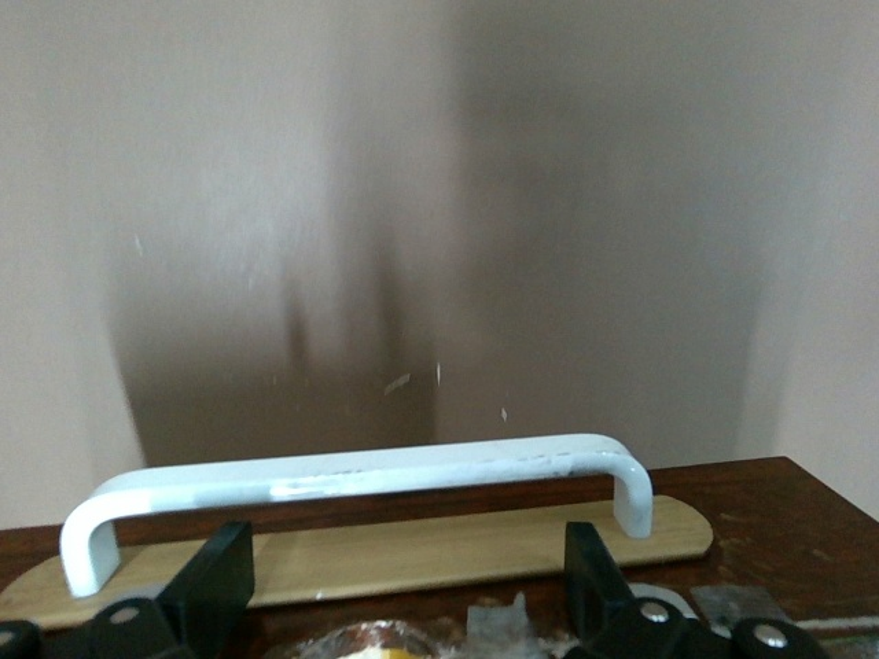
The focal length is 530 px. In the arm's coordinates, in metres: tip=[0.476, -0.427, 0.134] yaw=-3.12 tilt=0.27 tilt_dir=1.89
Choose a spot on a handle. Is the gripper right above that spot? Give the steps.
Handle: at (360, 474)
Spot straight below the gripper: (410, 536)
Offset right in the picture ≈ -0.012 m
Offset up in the picture ≈ 0.026 m
Picture right, in the arm's axes = (cos(yaw), sin(yaw)) = (cos(-3.12), sin(-3.12)) = (-1.000, -0.022)
Picture up, in the arm's axes = (-sin(yaw), cos(yaw)) = (0.022, -1.000)
Move = offset right × picture right + offset up × picture up = -0.012 × (-1.000, -0.022) + 0.026 × (0.022, -1.000) = (0.013, -0.026) m
Target = tip + move = (0.476, -0.427) + (0.013, -0.026) = (0.489, -0.453) m
Distance to move = √(0.013² + (-0.026)²) = 0.029 m
Lined up (within 0.02 m)? 0.029 ≥ 0.02, so no
